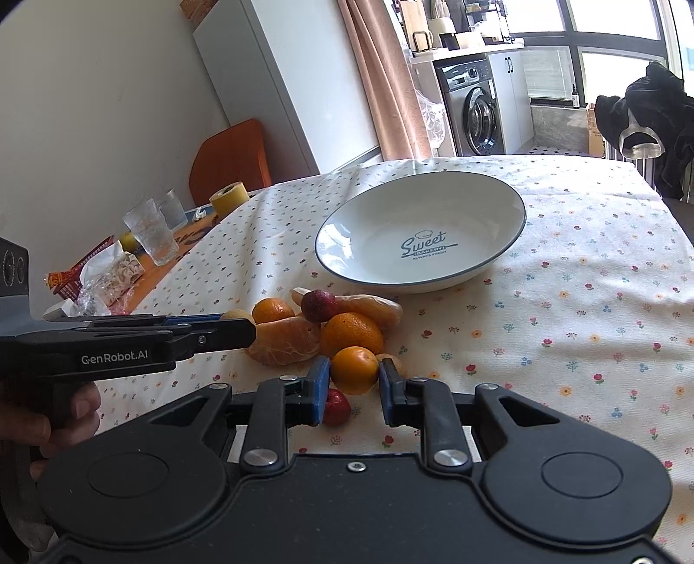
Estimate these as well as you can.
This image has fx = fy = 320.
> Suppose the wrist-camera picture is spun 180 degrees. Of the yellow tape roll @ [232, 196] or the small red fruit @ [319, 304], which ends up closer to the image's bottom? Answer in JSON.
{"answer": "the yellow tape roll"}
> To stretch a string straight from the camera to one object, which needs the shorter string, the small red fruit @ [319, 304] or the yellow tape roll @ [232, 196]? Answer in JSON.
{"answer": "the small red fruit"}
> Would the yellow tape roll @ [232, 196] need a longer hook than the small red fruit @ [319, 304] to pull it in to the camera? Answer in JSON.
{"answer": "yes"}
